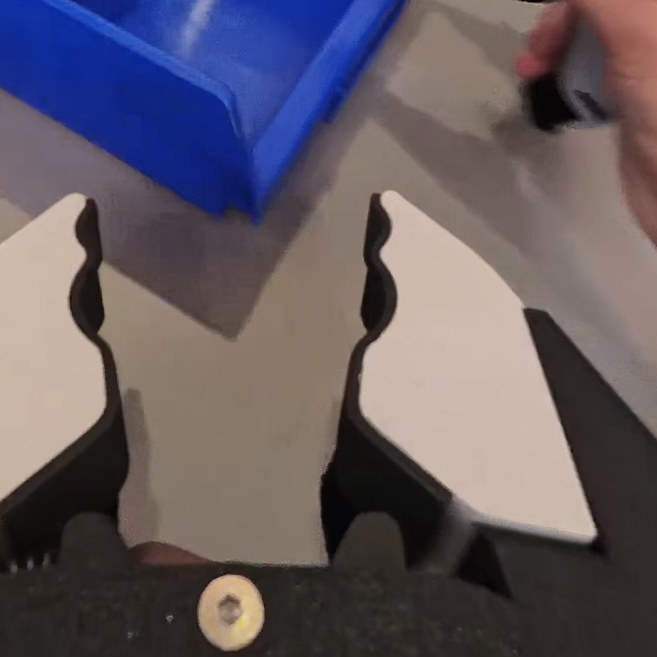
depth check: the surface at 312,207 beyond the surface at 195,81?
Yes.
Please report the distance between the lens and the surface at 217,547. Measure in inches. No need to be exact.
8
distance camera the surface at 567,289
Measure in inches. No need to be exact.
10
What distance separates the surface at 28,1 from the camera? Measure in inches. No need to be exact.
5
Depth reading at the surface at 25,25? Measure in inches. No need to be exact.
6
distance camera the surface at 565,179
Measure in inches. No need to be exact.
11
